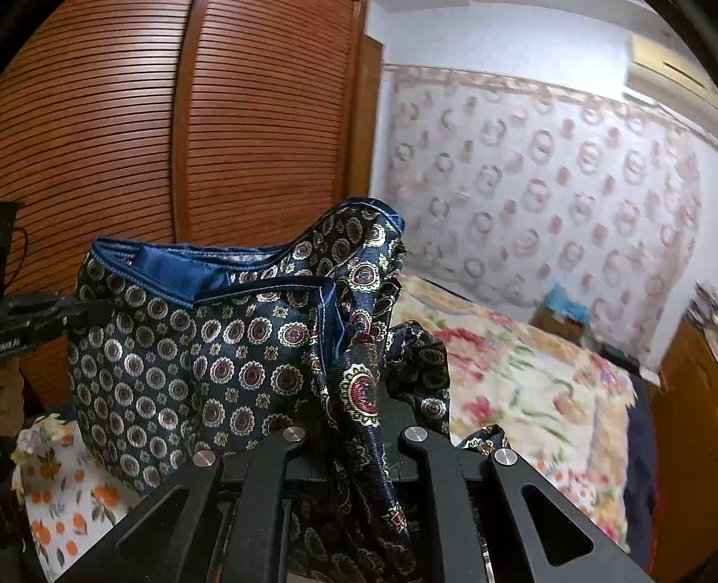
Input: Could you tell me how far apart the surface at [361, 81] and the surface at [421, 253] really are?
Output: 124.3 centimetres.
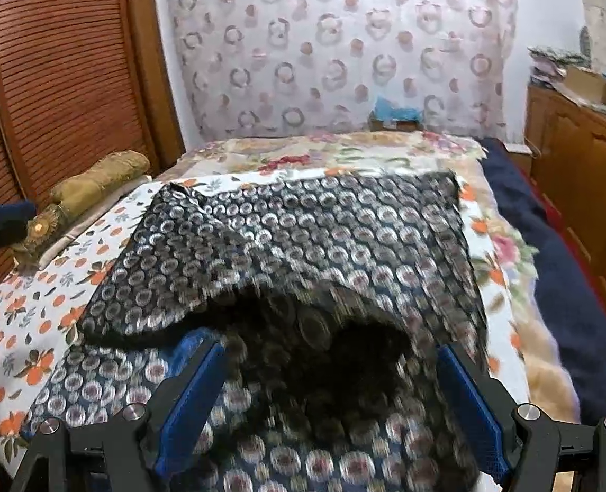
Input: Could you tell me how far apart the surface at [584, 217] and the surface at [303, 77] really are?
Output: 173.2 centimetres.
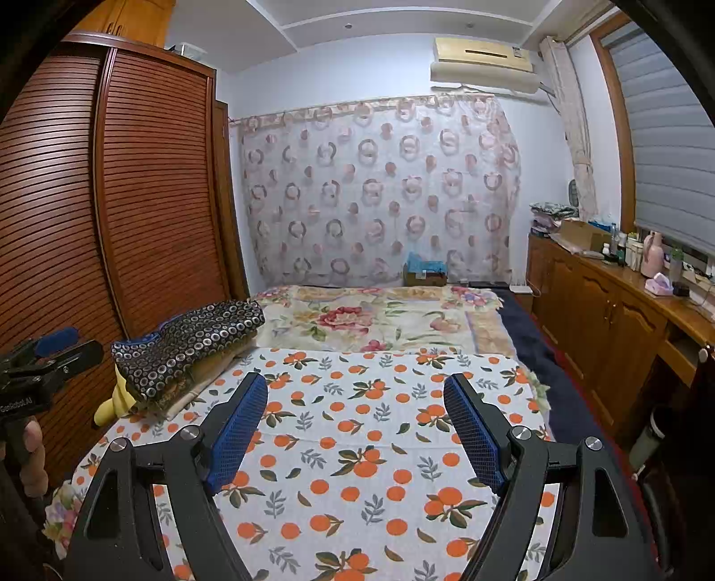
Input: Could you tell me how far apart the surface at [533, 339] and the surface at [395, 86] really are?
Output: 189.9 centimetres.
